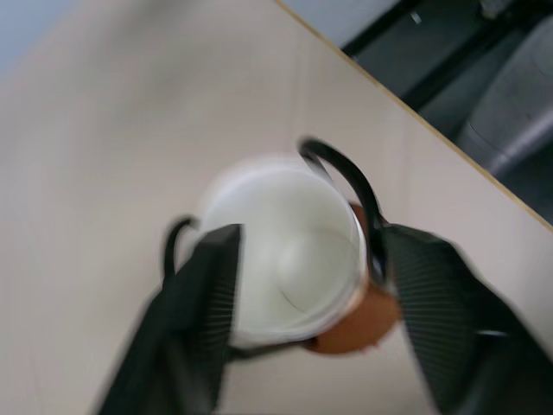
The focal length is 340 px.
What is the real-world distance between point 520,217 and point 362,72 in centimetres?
15.2

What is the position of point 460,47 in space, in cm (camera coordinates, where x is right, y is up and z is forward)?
(46.2, 40.5, 84.3)

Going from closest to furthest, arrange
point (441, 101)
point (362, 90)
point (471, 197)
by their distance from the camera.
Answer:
point (471, 197), point (362, 90), point (441, 101)

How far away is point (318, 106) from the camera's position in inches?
10.69

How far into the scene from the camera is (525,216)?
202mm

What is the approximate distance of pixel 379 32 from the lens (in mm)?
887

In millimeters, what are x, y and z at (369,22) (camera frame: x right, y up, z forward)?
(244, 490, 882)

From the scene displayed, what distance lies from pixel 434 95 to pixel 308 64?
68.3 cm

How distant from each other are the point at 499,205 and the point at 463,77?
2.556ft

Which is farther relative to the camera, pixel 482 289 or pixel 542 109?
pixel 542 109

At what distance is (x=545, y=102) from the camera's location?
0.332m

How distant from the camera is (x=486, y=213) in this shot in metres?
0.210

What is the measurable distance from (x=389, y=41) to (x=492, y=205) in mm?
818

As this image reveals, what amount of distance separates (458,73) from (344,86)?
739mm

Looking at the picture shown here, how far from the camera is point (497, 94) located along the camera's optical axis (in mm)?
364

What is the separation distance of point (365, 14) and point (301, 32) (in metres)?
0.693

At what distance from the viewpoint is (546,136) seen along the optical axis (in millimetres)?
362

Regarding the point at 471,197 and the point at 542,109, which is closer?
the point at 471,197

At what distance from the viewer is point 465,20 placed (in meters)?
0.848

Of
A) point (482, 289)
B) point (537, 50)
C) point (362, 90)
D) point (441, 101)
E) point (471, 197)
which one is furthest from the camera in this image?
point (441, 101)

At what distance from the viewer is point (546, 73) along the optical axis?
321mm

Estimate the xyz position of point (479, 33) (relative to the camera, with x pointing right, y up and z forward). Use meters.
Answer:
(0.512, 0.443, 0.845)
